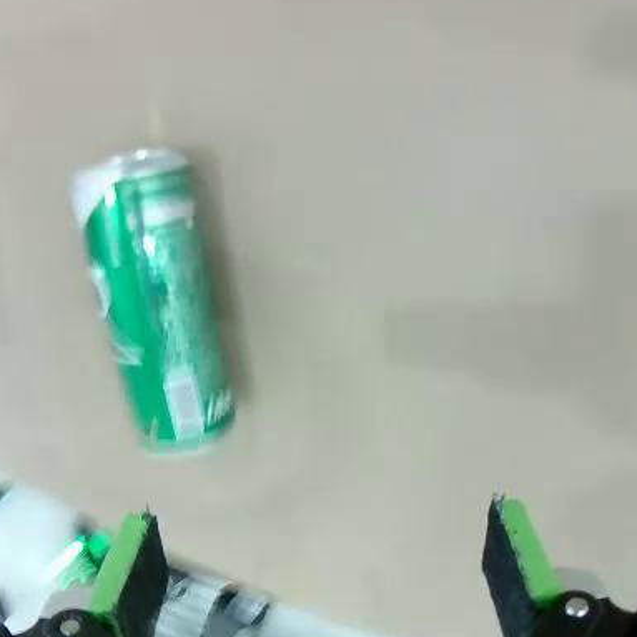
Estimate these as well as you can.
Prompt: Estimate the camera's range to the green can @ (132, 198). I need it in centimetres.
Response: ~24.1 cm

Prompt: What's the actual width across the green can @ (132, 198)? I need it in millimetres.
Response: ~51 mm

